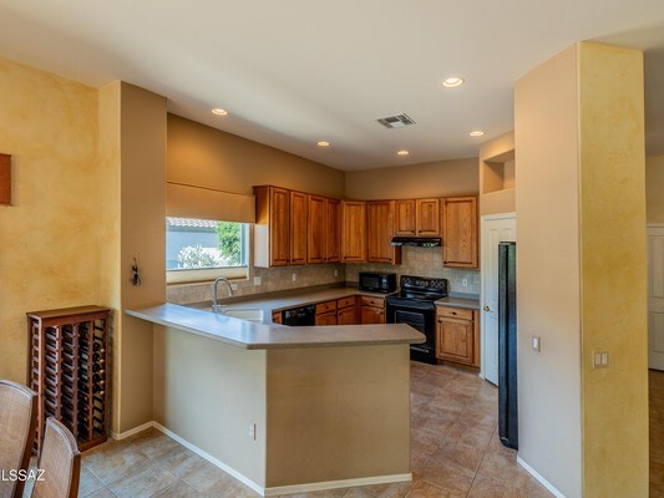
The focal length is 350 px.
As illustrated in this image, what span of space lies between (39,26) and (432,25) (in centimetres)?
239

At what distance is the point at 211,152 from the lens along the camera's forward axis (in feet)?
13.4

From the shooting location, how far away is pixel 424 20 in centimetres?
202

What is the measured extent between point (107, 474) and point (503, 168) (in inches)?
201

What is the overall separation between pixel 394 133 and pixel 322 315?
255 cm

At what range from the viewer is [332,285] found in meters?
6.10

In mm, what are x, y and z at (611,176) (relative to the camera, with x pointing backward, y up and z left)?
(-2187, 460, -1762)

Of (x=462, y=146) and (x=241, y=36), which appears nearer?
(x=241, y=36)

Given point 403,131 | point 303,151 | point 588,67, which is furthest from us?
point 303,151

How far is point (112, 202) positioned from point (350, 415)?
8.35ft

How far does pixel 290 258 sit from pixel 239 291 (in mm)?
796

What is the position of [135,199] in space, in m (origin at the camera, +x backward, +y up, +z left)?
(-3.03, 0.41, 1.66)

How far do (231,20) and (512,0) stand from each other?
1.55 m

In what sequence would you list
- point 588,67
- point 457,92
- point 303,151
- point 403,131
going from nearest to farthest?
point 588,67 < point 457,92 < point 403,131 < point 303,151

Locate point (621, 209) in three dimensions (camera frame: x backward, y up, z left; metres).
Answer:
(-2.20, 0.25, -1.83)

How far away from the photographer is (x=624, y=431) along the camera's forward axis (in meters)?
2.19

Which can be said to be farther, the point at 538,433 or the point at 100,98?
the point at 100,98

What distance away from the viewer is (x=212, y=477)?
2.52 metres

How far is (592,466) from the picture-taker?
7.06ft

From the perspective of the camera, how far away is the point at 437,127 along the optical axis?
3872 millimetres

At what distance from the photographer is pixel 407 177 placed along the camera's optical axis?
576cm

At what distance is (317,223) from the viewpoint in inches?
208
